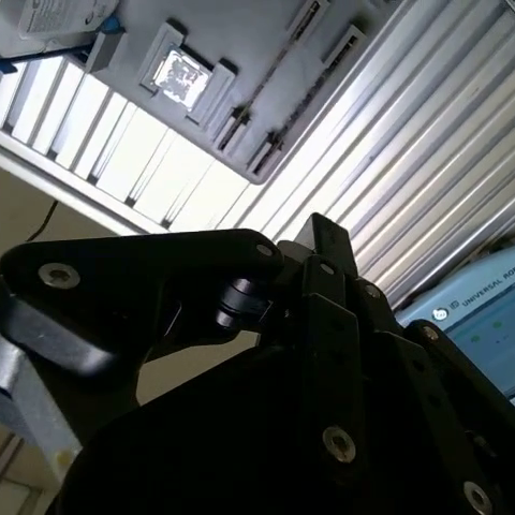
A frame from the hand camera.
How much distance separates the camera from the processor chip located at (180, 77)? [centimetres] 33.8 centimetres
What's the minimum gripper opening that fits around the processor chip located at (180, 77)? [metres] 0.038 metres
